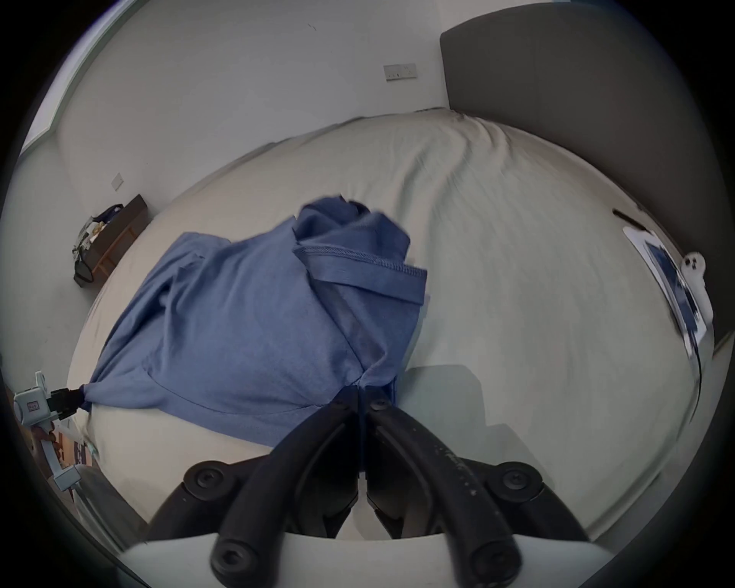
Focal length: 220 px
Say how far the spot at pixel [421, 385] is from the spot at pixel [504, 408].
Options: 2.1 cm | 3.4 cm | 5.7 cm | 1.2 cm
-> 5.7 cm
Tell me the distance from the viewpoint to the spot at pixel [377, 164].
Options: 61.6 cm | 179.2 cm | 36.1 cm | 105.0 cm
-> 36.1 cm
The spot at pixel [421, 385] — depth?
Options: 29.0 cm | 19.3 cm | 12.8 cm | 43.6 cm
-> 12.8 cm
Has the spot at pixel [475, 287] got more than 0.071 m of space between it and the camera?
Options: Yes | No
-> Yes
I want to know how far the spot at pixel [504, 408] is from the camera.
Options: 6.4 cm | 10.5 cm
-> 10.5 cm
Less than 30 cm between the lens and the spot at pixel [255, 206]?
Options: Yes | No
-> No
